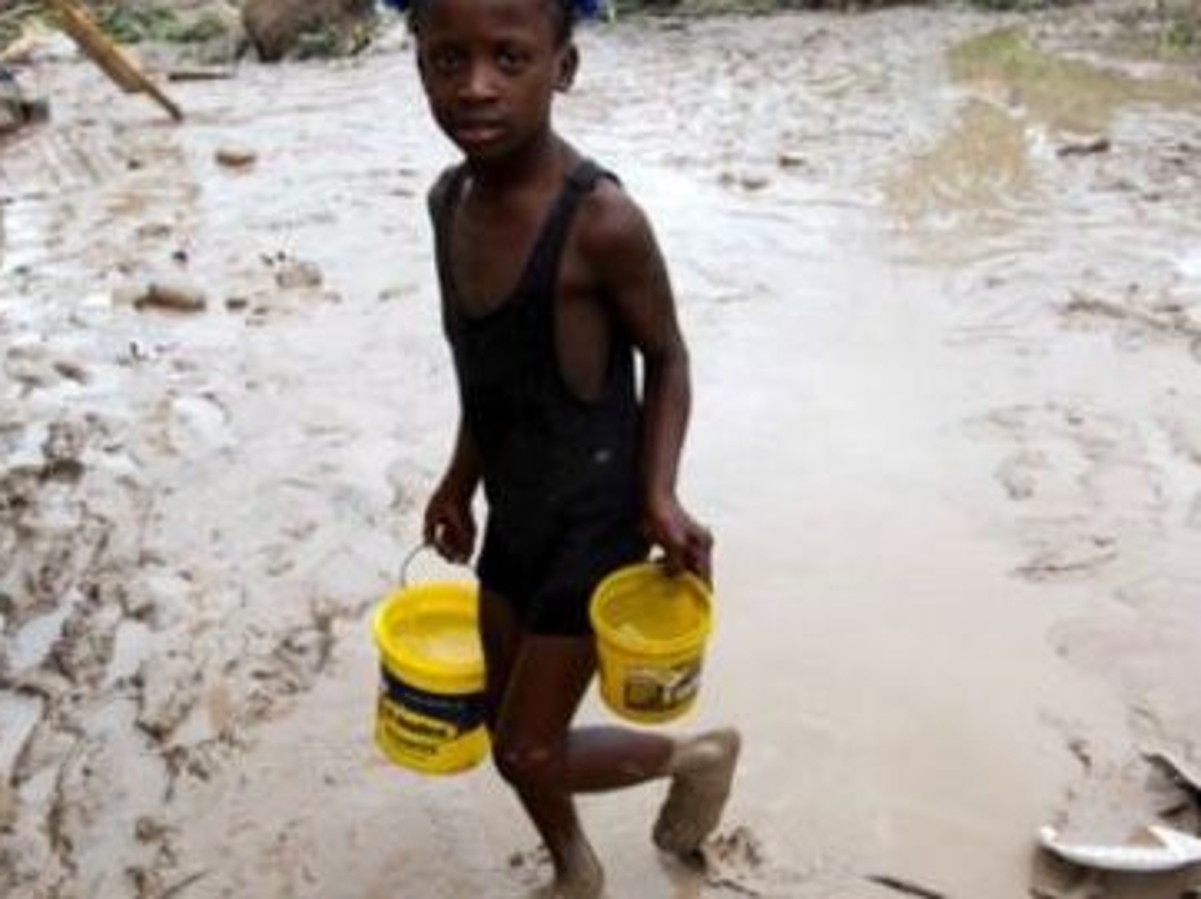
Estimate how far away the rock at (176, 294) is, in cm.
542.2
